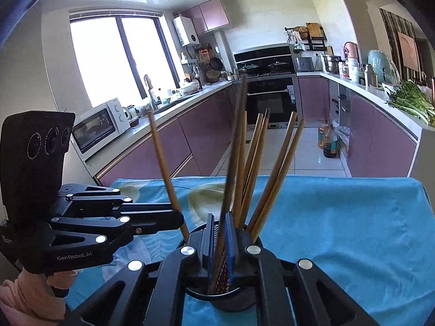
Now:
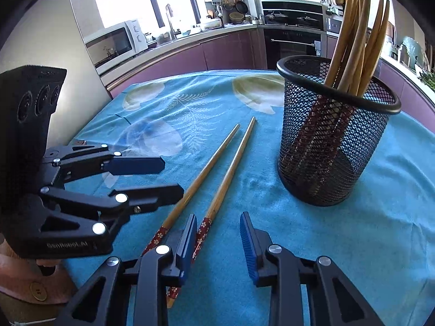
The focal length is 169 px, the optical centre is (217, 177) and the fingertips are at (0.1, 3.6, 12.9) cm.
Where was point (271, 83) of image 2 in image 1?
[217, 195]
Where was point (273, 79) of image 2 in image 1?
[220, 189]
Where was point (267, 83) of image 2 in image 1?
[215, 196]
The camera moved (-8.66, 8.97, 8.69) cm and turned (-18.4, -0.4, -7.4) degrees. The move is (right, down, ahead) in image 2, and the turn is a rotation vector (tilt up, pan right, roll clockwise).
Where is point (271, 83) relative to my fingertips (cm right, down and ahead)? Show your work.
Match in image 1: (217, 195)
Lens distortion: too large to triangulate
Estimated depth ≈ 25.2 cm
Right of the camera ≈ 9.4 cm
Down from the camera ≈ -16.4 cm
From the fingertips = (right, down, depth) - fingertips = (9.4, -16.4, 25.2) - (0.1, 3.6, 12.9) = (9.3, -20.0, 12.3) cm
Between the fingers? no
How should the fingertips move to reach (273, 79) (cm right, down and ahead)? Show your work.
Match in image 1: (220, 189)
Lens distortion: too large to triangulate
Estimated depth ≈ 25.5 cm
Right of the camera ≈ 10.2 cm
Down from the camera ≈ -17.7 cm
From the fingertips = (right, down, depth) - fingertips = (10.2, -17.7, 25.5) - (0.1, 3.6, 12.9) = (10.1, -21.3, 12.6) cm
Between the fingers? no
